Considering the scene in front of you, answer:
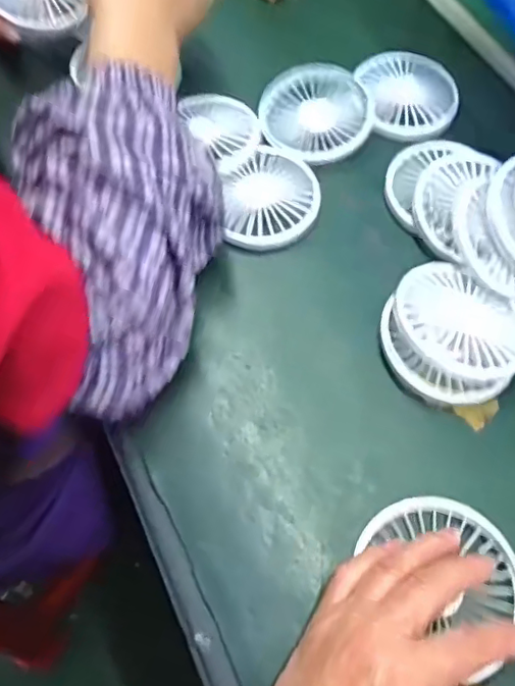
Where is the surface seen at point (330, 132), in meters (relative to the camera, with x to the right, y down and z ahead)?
(0.057, -0.165, 0.456)

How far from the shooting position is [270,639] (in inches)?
12.44

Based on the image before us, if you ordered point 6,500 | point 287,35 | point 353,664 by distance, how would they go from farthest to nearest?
point 287,35
point 6,500
point 353,664

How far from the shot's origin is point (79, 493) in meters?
0.500

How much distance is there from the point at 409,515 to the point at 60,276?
230 mm

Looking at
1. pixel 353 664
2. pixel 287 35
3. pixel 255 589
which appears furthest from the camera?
pixel 287 35

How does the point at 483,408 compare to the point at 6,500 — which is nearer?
the point at 483,408

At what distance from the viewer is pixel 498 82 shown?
48.1 centimetres

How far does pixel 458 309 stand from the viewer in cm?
37.4

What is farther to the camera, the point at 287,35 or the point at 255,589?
the point at 287,35

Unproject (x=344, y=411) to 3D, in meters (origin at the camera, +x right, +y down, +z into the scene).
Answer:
(0.055, 0.043, 0.372)

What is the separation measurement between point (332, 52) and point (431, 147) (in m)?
0.162

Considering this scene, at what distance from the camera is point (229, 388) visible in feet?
1.245

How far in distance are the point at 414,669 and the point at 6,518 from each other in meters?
0.332

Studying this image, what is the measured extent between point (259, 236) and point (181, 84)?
177mm

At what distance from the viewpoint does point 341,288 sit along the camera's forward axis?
0.405 meters

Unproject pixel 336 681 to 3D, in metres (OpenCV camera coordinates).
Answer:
(0.035, 0.152, 0.269)

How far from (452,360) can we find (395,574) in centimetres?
12.8

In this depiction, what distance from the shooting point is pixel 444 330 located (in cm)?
36.2

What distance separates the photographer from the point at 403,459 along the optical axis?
360 millimetres

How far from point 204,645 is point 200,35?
48.7 cm

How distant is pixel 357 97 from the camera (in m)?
0.465

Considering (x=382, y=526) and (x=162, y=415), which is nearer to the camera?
(x=382, y=526)
